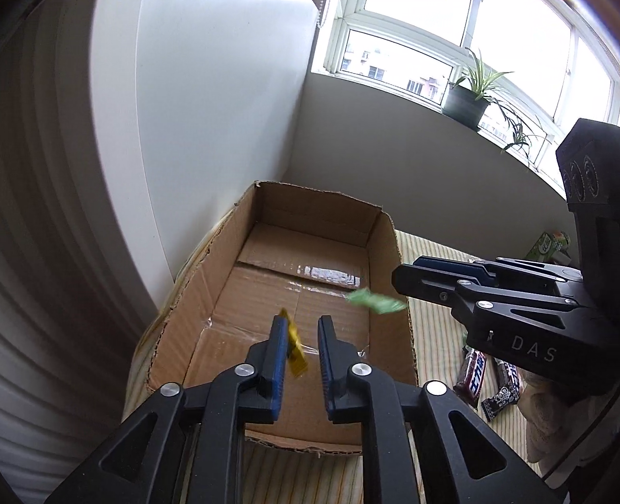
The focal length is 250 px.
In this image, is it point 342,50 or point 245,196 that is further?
point 342,50

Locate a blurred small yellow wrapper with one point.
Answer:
(293,348)

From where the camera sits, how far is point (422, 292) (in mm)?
122

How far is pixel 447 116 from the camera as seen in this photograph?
58.1cm

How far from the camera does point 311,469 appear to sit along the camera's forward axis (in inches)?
5.07

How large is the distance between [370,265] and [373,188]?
0.539 m

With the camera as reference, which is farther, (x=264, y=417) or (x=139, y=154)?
(x=139, y=154)

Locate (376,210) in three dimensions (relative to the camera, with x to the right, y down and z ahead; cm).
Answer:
(8.1, -5.0, 28.7)

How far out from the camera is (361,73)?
109.7 centimetres

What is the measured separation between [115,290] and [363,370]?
222 mm

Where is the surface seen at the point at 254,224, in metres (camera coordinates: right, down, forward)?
(-0.070, -0.035, 0.303)

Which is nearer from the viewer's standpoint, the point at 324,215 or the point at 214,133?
the point at 214,133

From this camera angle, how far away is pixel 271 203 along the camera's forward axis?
0.299 m

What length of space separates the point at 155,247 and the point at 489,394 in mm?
369

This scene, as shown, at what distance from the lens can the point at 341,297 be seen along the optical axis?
251 mm

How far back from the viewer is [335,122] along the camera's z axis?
64.1cm

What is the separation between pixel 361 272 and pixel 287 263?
8.7cm

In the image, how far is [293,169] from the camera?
761mm
